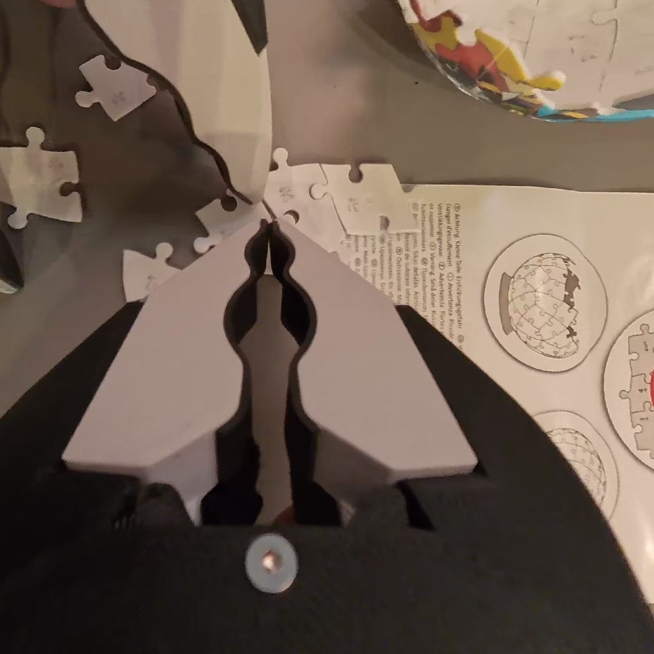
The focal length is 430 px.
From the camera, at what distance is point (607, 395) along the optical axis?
0.18 m

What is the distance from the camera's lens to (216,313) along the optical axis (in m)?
0.09

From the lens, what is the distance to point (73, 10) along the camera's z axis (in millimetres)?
132

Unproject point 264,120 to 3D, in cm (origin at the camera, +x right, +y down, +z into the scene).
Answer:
(-1.7, -5.7, 11.1)

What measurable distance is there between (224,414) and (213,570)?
0.081 feet

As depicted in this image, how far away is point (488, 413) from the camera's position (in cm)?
7.9

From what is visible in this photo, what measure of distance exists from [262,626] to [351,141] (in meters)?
0.15

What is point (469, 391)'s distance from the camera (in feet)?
0.27

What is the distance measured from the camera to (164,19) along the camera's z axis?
0.08 metres

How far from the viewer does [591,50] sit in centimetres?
16.1

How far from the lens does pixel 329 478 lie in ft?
0.25

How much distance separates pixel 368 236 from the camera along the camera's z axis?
0.16 metres

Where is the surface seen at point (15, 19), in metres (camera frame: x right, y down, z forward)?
(-0.112, -0.111, 0.128)

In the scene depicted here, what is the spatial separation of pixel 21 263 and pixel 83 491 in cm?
11.2

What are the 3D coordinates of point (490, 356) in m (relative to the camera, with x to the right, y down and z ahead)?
(0.058, 0.009, 0.172)
